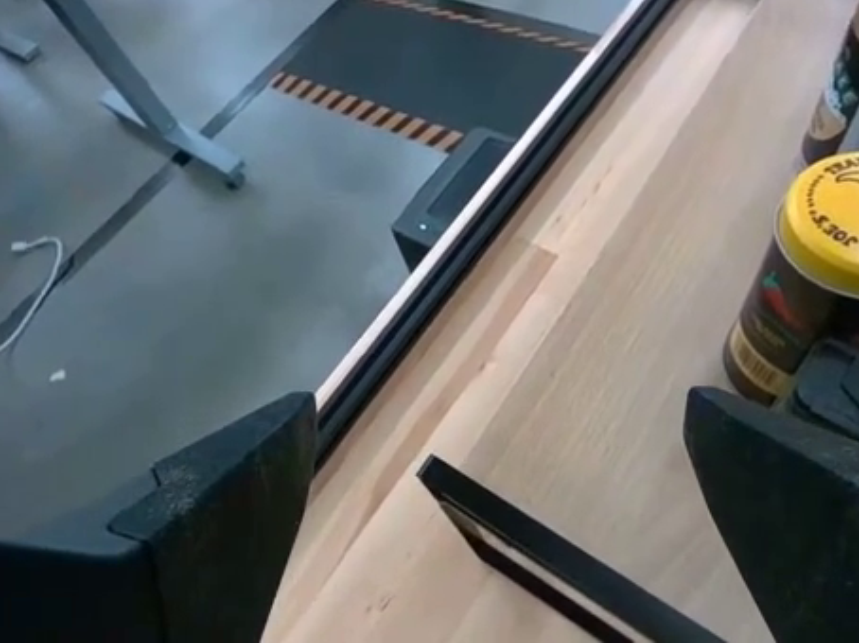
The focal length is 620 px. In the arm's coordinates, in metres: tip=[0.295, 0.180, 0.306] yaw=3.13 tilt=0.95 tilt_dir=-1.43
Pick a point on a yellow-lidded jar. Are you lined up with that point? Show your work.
Yellow-lidded jar: pixel (844, 273)
Going straight down, the gripper lands at: (550, 560)
Gap right in the image ≈ 0.094 m
Gap up in the image ≈ 0.057 m
Image right, in the arm's axes = (cos(yaw), sin(yaw)) = (cos(3.13), sin(3.13)) = (-1.000, 0.012)
Image up, in the arm's axes = (-sin(yaw), cos(yaw)) = (-0.012, -1.000)
Move = gap right × image right + gap up × image up = 0.094 × (-1.000, 0.012) + 0.057 × (-0.012, -1.000) = (-0.095, -0.056) m
Goal = tip + move = (0.295, 0.180) + (-0.095, -0.056) = (0.200, 0.124) m
Length of the move = √((-0.095)² + (-0.056)²) = 0.110 m
Lined up (within 0.02 m)? 0.110 ≥ 0.02, so no
